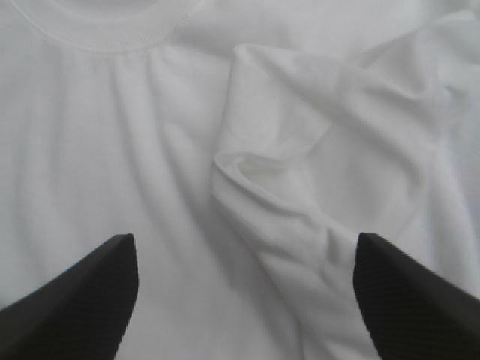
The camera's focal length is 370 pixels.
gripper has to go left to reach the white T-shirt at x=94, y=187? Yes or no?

Yes

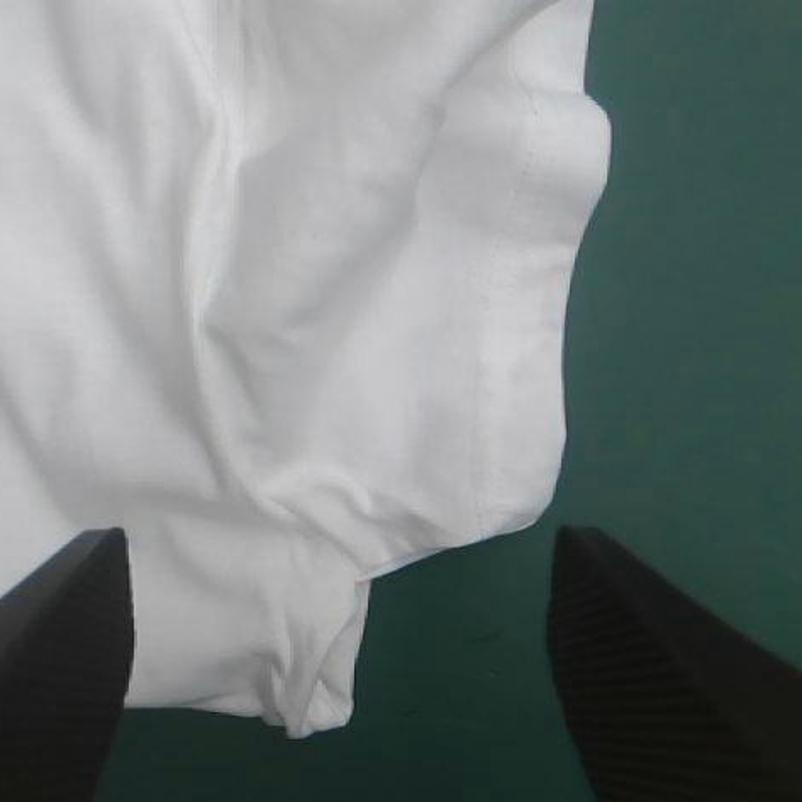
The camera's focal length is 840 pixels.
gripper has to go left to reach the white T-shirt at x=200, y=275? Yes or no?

Yes

